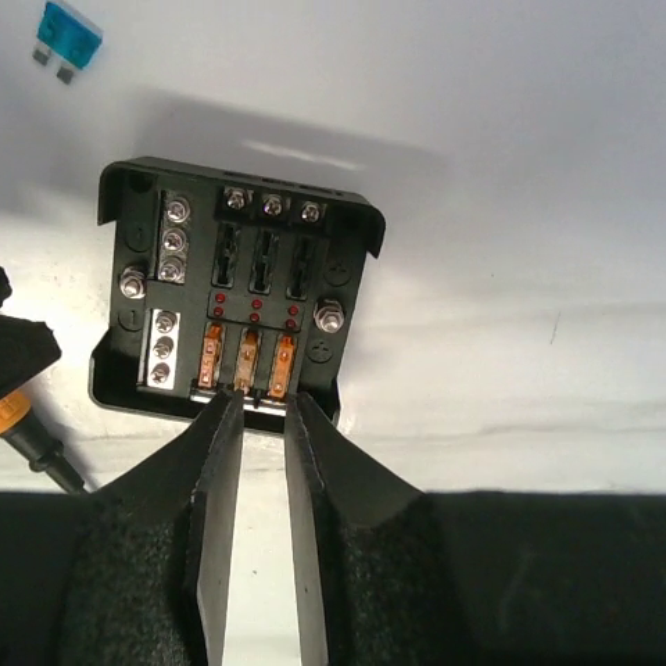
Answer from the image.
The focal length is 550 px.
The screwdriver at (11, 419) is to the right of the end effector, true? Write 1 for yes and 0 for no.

0

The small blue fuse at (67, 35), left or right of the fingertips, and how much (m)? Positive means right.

-0.062

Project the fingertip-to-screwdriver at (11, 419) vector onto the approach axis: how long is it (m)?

0.030

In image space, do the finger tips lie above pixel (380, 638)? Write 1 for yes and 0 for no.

1

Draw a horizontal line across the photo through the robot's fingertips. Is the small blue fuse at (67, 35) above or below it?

above

